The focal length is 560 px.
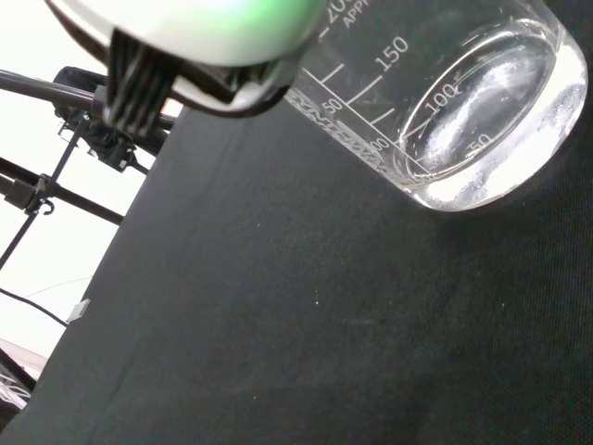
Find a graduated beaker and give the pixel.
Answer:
[462,111]

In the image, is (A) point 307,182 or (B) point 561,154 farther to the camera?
(A) point 307,182

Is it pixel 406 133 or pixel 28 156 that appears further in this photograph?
pixel 28 156

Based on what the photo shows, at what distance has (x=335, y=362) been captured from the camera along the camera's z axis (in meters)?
0.182

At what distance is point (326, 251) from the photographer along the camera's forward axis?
22.5 centimetres

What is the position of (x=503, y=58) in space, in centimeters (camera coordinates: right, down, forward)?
(5.2, -4.2, 14.5)

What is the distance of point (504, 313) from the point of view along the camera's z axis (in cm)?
13.9

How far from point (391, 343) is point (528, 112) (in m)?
0.074

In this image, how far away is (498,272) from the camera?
0.148 metres

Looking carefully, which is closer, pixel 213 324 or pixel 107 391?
pixel 213 324

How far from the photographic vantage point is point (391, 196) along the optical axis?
0.209m

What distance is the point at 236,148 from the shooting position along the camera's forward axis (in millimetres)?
409

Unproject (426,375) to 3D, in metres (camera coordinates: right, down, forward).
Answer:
(0.033, 0.040, 0.148)

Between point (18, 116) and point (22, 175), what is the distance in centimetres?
201.9

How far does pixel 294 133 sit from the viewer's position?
32.9 cm

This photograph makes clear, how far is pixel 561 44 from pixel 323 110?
65 mm

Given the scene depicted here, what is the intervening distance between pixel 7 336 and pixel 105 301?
1.786 m

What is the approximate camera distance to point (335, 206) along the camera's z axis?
239 millimetres
